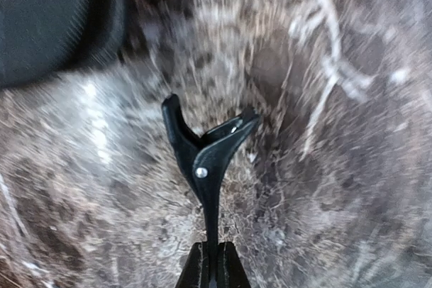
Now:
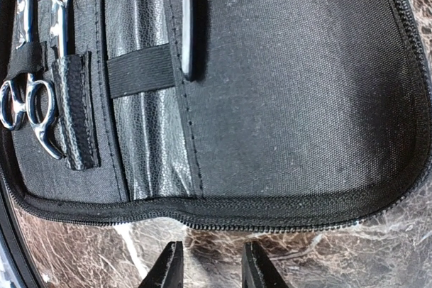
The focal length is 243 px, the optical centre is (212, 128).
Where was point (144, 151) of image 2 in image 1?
out of view
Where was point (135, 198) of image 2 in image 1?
out of view
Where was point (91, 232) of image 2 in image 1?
out of view
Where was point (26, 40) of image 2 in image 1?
out of view
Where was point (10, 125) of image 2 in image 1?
out of view
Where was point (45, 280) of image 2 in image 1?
out of view
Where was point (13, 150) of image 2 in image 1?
out of view
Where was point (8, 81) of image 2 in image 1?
out of view
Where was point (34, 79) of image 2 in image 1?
out of view
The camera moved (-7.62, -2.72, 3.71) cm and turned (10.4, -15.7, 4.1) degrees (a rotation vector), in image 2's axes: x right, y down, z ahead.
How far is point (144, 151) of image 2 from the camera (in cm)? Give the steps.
Same point in image 1: out of view, so can't triangulate
Estimated depth ≈ 9.6 cm
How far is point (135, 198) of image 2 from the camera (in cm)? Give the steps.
Same point in image 1: out of view, so can't triangulate
Estimated depth ≈ 9.9 cm
